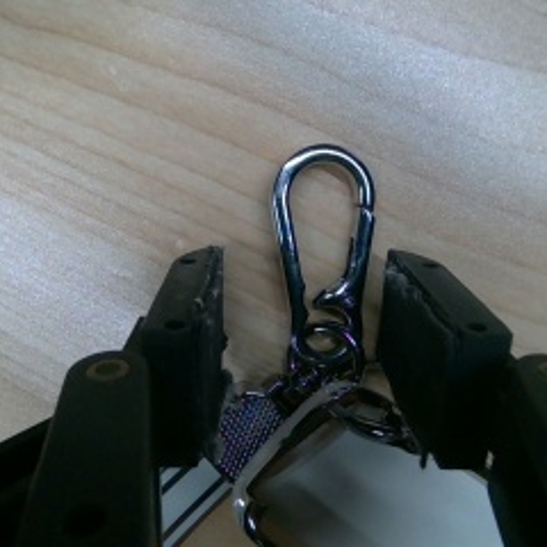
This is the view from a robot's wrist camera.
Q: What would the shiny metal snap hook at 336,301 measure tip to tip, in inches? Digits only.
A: 1.9
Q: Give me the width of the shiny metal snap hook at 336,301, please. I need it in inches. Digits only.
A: 0.7
